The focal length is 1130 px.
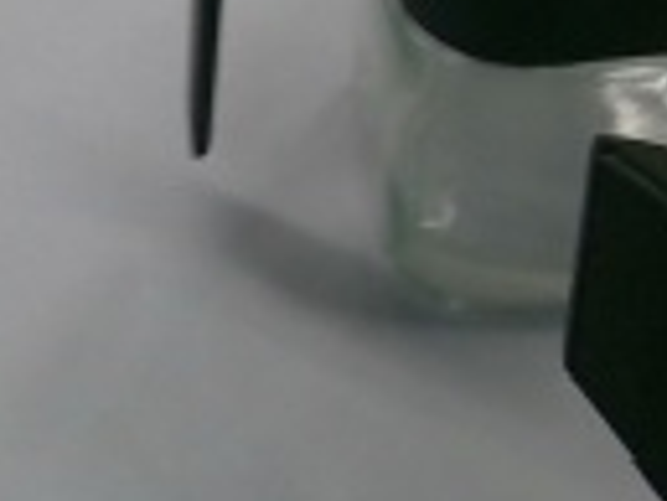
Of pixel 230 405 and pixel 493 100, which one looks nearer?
pixel 493 100

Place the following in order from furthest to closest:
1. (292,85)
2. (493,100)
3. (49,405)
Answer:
(292,85), (49,405), (493,100)

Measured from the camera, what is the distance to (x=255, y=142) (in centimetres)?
23.2

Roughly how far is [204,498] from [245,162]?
71mm

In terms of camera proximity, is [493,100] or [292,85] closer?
[493,100]

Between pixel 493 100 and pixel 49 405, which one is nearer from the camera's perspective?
pixel 493 100

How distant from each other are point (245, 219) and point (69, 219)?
3.5 cm

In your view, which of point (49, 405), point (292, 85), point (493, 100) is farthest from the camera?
point (292, 85)

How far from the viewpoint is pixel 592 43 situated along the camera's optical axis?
147mm

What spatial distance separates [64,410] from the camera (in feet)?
0.652

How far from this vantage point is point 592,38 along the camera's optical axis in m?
0.146

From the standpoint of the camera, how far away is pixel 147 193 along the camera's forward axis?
22.5 cm

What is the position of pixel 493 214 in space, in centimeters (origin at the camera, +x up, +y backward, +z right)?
(0.6, -19.1, 2.5)

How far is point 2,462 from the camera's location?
193 millimetres

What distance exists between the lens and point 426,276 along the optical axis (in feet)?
0.679

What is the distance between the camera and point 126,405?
0.199 metres

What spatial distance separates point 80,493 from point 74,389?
0.76 inches

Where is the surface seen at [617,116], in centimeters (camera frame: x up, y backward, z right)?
(2.0, -17.4, 4.1)

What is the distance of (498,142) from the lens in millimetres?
176

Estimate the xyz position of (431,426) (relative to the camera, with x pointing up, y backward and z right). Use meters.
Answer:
(-0.029, -0.198, 0.015)

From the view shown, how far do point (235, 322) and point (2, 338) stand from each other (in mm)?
44

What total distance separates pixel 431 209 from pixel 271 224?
40 mm

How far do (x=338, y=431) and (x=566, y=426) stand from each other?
0.037 m
